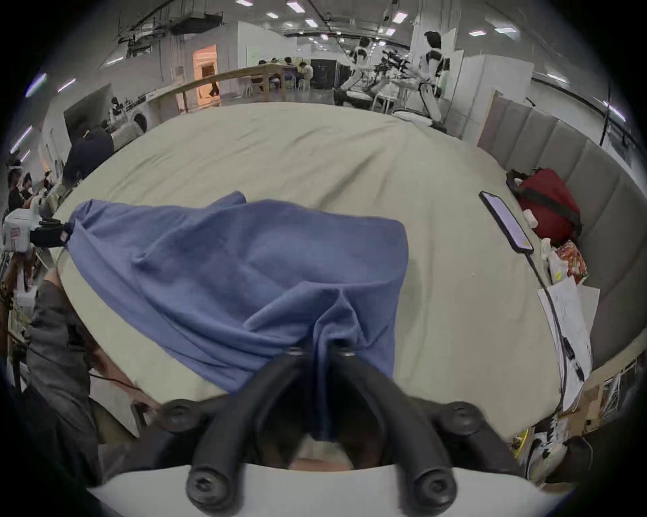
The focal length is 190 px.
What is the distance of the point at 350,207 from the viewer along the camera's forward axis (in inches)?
8.79

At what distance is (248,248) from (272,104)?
1.001 meters

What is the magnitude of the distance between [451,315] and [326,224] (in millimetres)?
145

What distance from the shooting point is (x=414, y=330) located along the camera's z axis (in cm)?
14.0

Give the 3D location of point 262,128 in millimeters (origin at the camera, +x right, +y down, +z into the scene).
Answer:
(-165, -353, 421)

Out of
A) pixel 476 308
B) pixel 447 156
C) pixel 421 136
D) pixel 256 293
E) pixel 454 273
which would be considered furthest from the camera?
pixel 421 136

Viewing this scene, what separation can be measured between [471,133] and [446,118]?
988 mm

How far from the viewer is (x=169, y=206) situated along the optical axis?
198 millimetres

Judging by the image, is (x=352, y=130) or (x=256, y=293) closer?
(x=256, y=293)

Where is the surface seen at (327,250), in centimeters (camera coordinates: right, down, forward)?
(0.3, -0.6, 15.1)

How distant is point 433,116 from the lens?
1.608 m

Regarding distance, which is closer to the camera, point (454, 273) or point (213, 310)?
point (213, 310)

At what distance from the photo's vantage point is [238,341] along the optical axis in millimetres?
108

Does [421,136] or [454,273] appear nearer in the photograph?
[454,273]

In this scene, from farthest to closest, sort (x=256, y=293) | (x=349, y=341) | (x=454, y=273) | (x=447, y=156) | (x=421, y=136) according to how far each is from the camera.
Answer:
(x=421, y=136) → (x=447, y=156) → (x=454, y=273) → (x=256, y=293) → (x=349, y=341)

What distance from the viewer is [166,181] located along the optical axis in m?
0.250

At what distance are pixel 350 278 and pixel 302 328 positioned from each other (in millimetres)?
50

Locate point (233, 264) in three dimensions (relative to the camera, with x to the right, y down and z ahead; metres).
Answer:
(-0.076, 0.005, 0.149)

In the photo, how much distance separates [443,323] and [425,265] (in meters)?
0.063

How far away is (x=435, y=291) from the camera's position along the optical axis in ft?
0.534

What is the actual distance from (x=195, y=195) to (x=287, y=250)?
190 mm

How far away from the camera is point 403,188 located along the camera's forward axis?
26.7 centimetres

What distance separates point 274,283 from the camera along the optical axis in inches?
5.28
